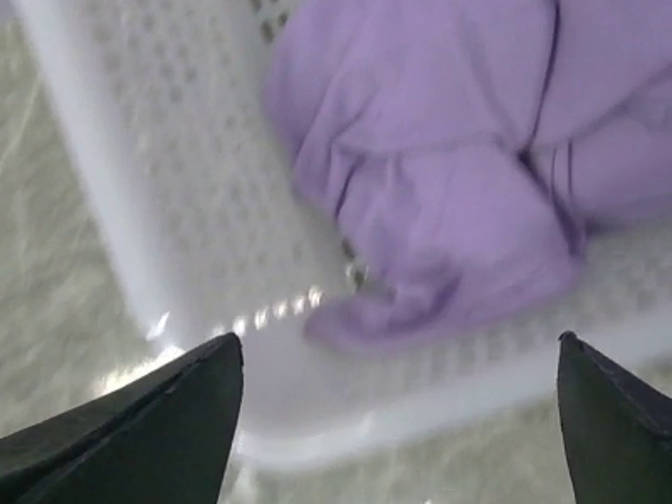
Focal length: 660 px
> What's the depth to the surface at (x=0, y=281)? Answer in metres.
About 0.375 metres
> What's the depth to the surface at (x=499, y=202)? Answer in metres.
About 0.246 metres
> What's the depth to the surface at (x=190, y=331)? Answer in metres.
About 0.231 metres
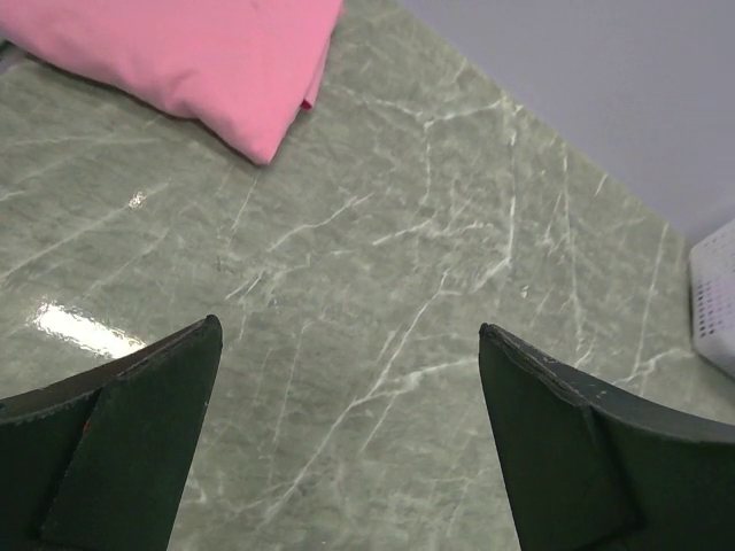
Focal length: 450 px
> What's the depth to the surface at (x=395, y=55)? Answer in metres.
About 0.532 metres
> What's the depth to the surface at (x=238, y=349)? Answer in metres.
About 0.339 metres
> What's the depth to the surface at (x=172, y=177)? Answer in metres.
About 0.356 metres
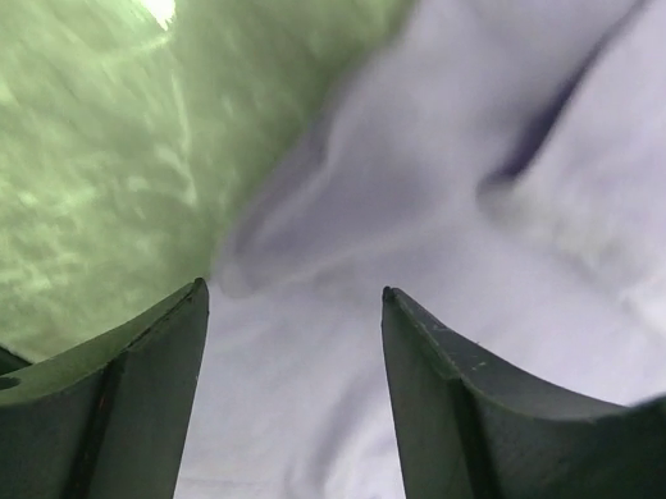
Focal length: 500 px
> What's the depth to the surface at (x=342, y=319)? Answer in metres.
About 0.223 metres
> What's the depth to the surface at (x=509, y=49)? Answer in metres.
About 0.157 metres
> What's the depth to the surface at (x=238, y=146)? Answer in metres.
About 0.169 metres
